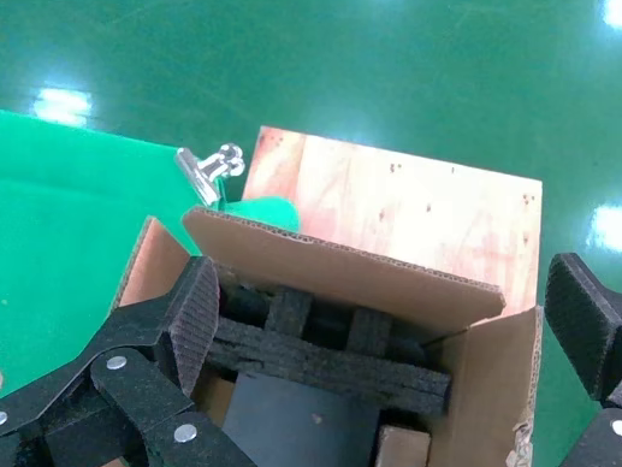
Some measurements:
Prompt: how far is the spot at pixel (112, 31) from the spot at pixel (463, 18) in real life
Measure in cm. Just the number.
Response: 27

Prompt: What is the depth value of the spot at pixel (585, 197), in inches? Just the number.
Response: 15

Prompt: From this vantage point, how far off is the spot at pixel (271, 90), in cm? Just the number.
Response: 39

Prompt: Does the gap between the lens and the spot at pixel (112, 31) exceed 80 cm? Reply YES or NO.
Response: NO.

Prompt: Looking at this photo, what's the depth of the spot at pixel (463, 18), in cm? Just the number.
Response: 40

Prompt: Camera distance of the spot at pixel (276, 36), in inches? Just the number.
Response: 16

